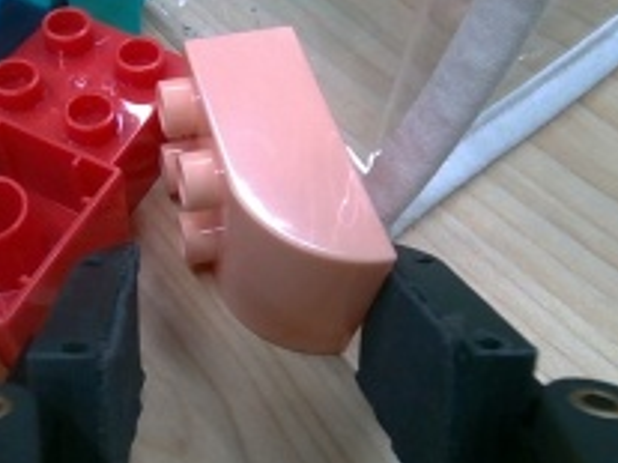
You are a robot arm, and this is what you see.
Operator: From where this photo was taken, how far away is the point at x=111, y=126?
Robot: 10.8 centimetres
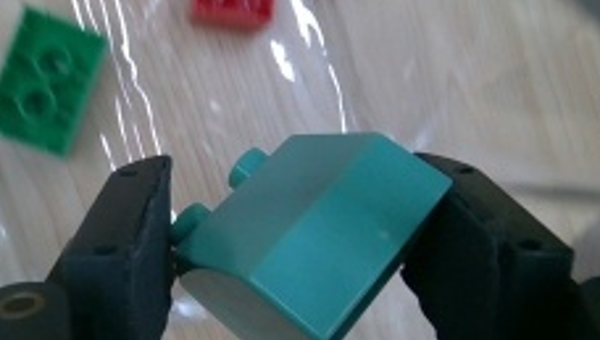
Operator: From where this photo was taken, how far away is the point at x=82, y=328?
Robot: 6.7 centimetres
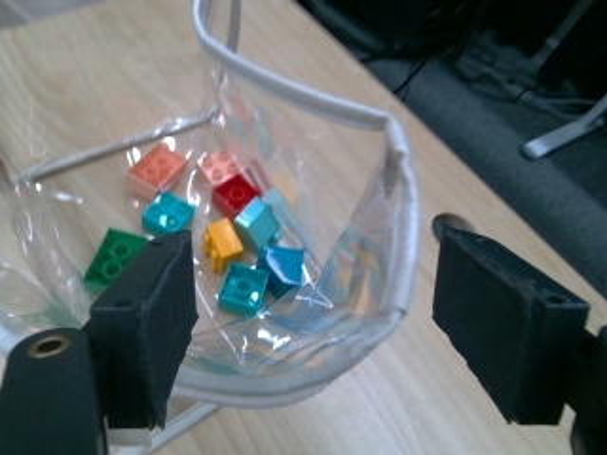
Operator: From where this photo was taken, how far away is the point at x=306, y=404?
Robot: 29.5 centimetres
